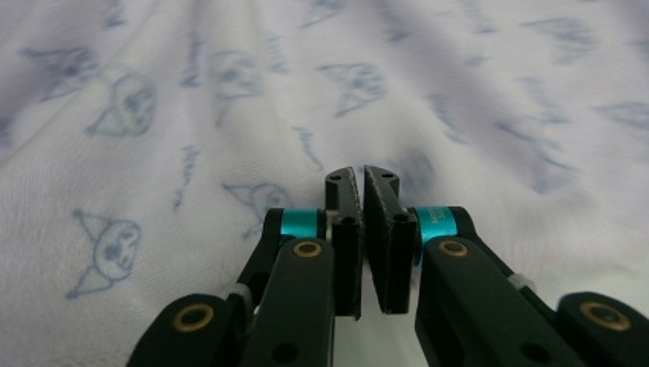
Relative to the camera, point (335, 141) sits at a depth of 158 millimetres.
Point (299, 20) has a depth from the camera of 180 millimetres.
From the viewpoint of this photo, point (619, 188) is 144 millimetres away.
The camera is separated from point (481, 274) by 64 millimetres.
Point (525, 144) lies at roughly 153 millimetres from the camera.
